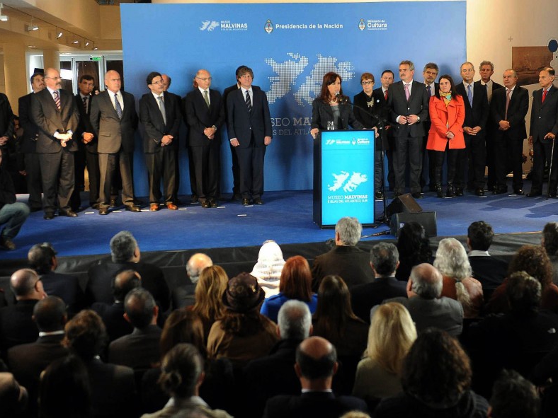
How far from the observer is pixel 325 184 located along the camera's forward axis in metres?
7.33

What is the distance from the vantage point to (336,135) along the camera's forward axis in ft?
23.8

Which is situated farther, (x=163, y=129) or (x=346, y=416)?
(x=163, y=129)

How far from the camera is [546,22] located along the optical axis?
12191 mm

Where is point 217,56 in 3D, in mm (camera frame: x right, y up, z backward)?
(-801, 2001, -9838)

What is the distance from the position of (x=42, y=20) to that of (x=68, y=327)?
40.5ft

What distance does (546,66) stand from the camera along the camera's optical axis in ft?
40.3

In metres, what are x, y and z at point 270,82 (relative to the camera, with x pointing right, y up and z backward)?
(-0.12, 1.69, -10.00)

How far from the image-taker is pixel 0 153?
6.82 metres

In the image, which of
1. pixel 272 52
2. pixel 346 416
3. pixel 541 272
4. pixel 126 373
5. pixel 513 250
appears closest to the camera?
pixel 346 416

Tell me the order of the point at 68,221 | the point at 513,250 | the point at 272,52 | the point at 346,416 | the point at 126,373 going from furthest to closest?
the point at 272,52 > the point at 68,221 > the point at 513,250 > the point at 126,373 > the point at 346,416

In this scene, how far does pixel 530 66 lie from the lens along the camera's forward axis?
12.2 m

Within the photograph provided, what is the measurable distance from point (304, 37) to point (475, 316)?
6.45m

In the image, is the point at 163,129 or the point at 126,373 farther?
the point at 163,129

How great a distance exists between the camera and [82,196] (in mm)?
10101

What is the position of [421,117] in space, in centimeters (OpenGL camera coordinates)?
(174, 112, -915)

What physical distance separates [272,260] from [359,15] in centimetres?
577

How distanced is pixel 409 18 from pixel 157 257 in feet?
18.2

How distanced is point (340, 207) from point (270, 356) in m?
4.29

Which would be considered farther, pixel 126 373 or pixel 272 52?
pixel 272 52

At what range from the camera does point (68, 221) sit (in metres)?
8.15

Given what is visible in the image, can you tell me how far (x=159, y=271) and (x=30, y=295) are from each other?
39.6 inches

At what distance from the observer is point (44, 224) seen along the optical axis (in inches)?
314
